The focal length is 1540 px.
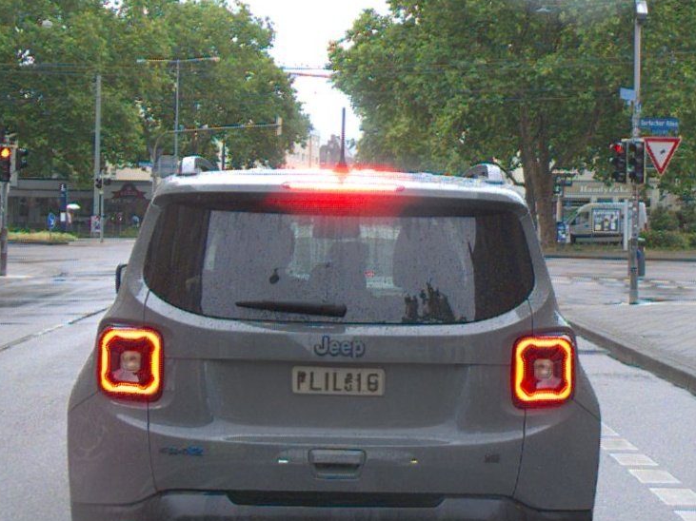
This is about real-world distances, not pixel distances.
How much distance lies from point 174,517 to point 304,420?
50cm

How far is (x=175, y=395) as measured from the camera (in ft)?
15.6

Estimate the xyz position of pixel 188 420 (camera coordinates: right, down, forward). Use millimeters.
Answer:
(-493, 471, 4802)

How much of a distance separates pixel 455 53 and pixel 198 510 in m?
68.7

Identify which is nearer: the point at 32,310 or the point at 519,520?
the point at 519,520

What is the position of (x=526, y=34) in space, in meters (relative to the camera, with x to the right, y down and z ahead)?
(9.17, -11.06, 78.37)

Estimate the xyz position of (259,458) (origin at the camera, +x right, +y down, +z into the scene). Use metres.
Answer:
(-0.27, 0.57, 4.69)

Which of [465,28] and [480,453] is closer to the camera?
[480,453]

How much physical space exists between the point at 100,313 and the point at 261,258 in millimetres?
577

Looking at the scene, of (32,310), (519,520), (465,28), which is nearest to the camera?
(519,520)

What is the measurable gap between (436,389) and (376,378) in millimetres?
194

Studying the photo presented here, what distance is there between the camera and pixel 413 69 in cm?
7164

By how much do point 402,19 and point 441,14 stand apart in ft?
14.0

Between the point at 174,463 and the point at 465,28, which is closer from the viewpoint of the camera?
the point at 174,463

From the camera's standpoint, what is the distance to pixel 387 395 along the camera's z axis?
4778 mm

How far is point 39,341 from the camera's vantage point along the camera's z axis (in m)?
19.2

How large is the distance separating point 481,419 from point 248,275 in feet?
2.76

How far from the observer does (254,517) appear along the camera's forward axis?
4.67 m

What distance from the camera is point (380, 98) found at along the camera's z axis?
258 ft

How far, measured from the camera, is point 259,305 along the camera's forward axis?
189 inches

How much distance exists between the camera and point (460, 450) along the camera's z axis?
472 centimetres

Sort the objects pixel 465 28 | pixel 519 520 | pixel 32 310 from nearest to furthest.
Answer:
1. pixel 519 520
2. pixel 32 310
3. pixel 465 28

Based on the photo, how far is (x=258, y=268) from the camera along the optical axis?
4730 mm
